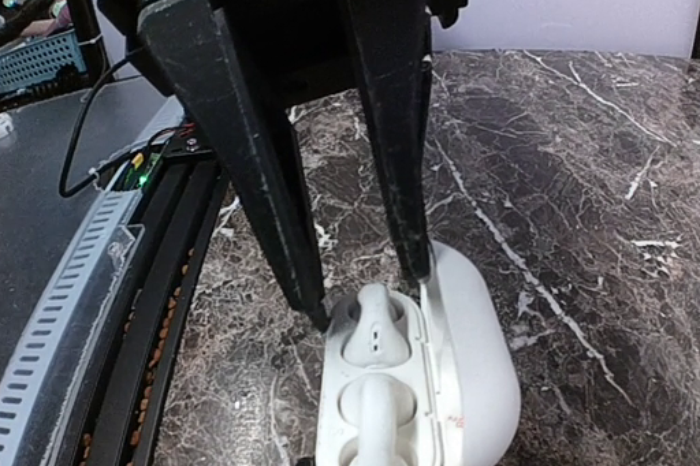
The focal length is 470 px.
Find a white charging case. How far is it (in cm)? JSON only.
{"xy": [458, 369], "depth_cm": 8.1}
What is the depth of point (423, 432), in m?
0.083
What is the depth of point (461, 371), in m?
0.081
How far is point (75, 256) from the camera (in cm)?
31.4
